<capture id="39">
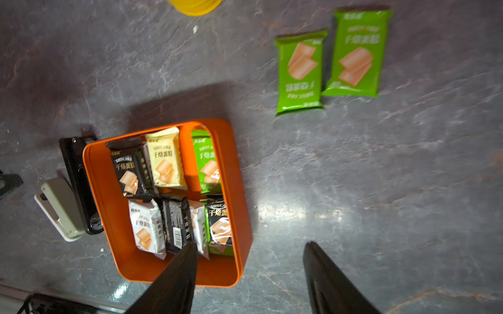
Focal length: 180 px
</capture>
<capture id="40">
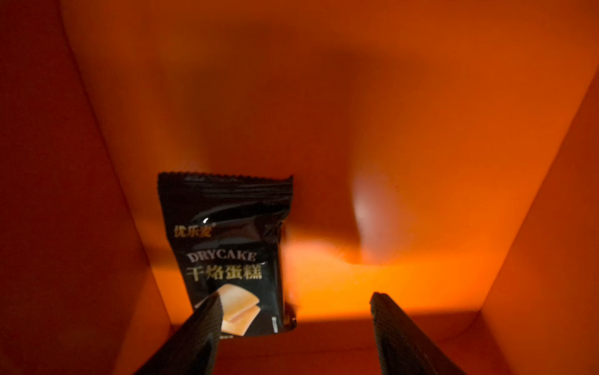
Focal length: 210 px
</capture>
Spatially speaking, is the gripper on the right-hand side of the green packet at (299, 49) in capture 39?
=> no
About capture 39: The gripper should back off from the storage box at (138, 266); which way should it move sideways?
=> right
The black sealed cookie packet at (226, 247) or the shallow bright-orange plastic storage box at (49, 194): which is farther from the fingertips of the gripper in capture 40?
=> shallow bright-orange plastic storage box
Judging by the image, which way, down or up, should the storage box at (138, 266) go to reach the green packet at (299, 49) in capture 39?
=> up
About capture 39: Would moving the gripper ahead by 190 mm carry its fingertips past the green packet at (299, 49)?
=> yes
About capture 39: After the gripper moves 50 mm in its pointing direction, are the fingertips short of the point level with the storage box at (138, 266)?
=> yes
